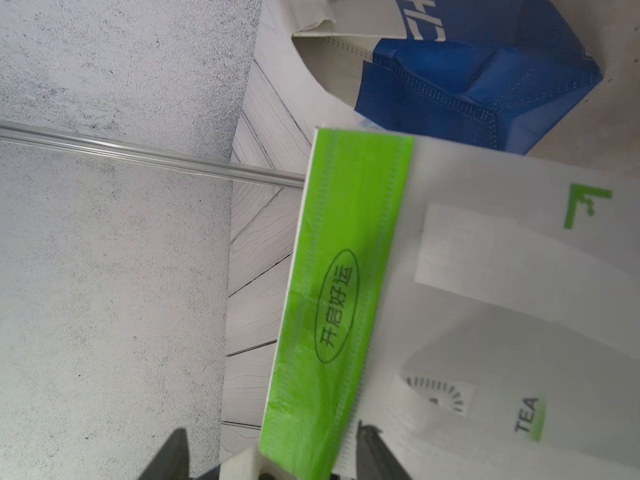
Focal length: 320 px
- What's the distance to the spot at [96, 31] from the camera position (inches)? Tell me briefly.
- The depth of the spot at [96, 31] is 17.9 inches.
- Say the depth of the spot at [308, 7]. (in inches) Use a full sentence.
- The spot at [308, 7] has a depth from the camera of 9.2 inches.
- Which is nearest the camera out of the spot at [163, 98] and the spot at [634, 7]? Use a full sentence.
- Comparing the spot at [163, 98] and the spot at [634, 7], the smaller distance from the camera belongs to the spot at [634, 7].
